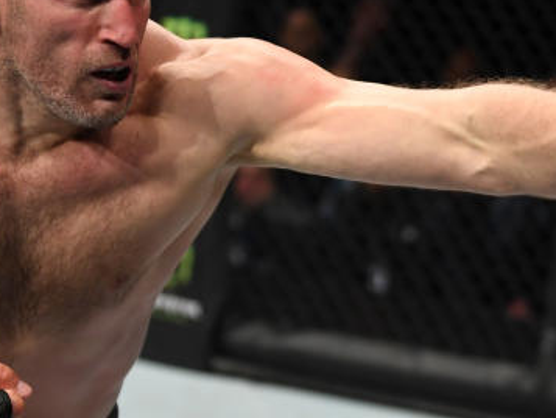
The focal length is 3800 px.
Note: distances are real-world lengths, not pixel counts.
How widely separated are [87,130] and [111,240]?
0.15 metres

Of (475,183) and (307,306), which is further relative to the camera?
(307,306)

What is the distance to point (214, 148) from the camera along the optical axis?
5.05 m

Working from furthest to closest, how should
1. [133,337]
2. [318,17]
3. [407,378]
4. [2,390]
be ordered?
1. [318,17]
2. [407,378]
3. [133,337]
4. [2,390]

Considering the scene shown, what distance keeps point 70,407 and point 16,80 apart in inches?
21.3

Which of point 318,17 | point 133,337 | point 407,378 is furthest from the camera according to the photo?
point 318,17

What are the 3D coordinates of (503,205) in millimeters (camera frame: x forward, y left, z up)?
(10769, -641, 11)

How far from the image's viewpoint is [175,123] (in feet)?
16.6

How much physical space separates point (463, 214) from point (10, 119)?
6.08m

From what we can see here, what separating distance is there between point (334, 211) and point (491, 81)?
20.9ft

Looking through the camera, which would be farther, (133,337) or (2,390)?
(133,337)

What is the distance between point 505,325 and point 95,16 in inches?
229

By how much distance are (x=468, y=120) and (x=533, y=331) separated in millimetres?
5710

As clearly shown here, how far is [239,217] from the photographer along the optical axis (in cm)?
1138

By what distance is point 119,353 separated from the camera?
533 centimetres

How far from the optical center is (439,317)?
419 inches

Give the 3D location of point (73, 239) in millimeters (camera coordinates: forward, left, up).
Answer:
(5016, 269, -40)

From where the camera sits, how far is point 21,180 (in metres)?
4.99

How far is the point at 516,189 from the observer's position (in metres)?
4.67

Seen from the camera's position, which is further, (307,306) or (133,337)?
(307,306)

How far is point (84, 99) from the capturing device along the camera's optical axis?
485 cm

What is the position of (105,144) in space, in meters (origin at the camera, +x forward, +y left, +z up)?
(5.02, 0.23, 0.09)

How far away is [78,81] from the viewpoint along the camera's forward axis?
4826mm
